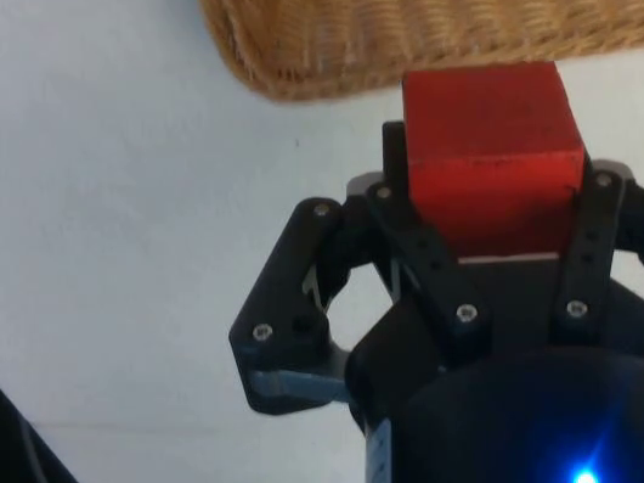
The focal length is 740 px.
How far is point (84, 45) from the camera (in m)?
0.40
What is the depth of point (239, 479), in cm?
76.4
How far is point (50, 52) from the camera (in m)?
0.40
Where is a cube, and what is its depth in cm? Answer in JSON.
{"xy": [489, 157], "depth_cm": 17.1}
